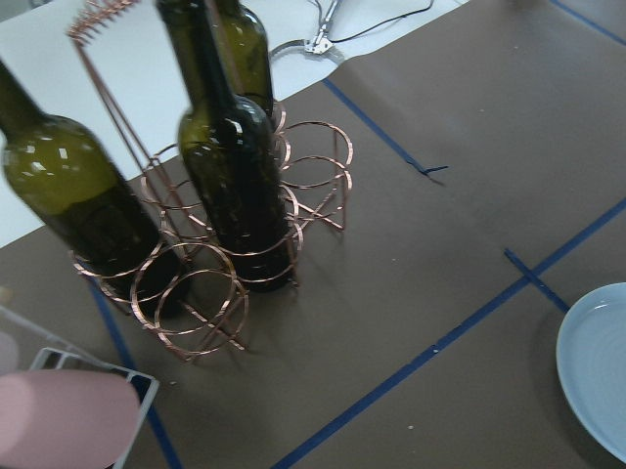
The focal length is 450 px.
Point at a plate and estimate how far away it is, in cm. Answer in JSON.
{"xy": [592, 332], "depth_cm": 45.4}
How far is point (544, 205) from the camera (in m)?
0.541
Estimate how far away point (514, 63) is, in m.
0.665
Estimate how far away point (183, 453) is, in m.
0.425
